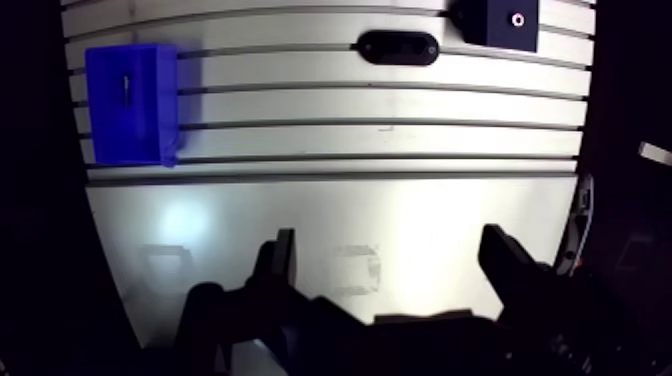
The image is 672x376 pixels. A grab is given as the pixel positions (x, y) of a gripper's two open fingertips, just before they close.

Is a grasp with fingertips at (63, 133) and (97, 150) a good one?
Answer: No

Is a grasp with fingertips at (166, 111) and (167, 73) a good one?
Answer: No

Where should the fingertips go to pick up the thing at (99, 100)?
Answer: [[152, 102], [182, 83]]

